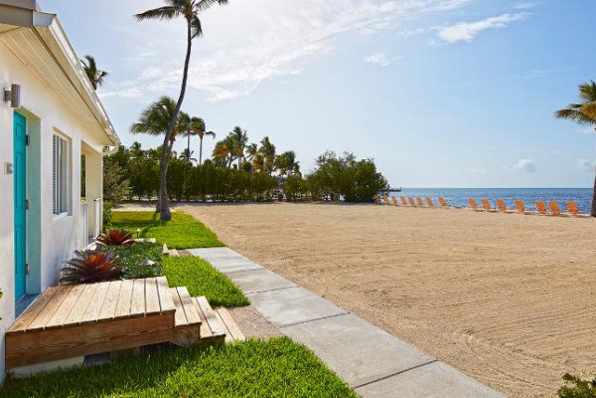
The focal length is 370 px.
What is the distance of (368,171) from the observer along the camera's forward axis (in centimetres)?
3475

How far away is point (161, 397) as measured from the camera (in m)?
2.46

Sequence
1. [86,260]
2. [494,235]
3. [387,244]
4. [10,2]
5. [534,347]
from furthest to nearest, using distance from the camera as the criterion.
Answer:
[494,235], [387,244], [86,260], [534,347], [10,2]

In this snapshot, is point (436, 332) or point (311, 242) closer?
point (436, 332)

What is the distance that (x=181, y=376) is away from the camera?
9.03ft

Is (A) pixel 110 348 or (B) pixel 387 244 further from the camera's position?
(B) pixel 387 244

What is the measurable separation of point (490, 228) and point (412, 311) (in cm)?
1128

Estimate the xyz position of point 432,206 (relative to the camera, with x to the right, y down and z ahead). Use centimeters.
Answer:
(1025, 57, 2794)

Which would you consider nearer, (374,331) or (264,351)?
(264,351)

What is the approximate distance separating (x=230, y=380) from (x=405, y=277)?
14.2ft

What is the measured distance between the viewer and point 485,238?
37.3 ft

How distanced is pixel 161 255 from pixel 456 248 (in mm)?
7052

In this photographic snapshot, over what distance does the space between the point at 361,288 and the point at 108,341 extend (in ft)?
12.0

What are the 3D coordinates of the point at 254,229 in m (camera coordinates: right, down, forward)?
(-1.53, 1.08, 13.02)

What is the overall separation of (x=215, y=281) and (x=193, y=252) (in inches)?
117

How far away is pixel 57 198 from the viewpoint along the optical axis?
5465 millimetres

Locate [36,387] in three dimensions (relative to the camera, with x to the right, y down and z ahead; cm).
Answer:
(-187, 134, 262)

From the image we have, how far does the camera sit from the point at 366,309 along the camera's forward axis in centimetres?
461

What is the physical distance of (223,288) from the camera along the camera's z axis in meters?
5.12

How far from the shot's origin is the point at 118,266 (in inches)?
204

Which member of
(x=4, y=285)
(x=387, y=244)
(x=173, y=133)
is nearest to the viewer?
(x=4, y=285)

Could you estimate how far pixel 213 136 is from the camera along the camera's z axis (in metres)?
46.2

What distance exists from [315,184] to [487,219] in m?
19.4
